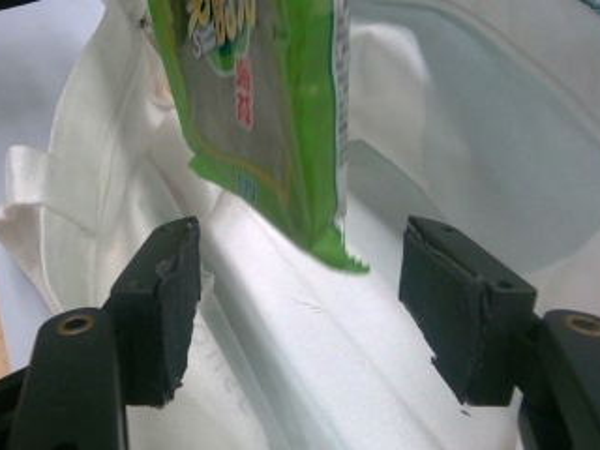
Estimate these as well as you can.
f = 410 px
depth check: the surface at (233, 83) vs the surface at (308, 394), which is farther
surface at (308, 394)
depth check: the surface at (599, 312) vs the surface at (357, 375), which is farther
surface at (357, 375)
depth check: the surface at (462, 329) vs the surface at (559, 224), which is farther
surface at (559, 224)
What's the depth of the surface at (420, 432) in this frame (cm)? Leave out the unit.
18.4
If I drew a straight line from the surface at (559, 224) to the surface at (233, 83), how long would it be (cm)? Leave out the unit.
15.7
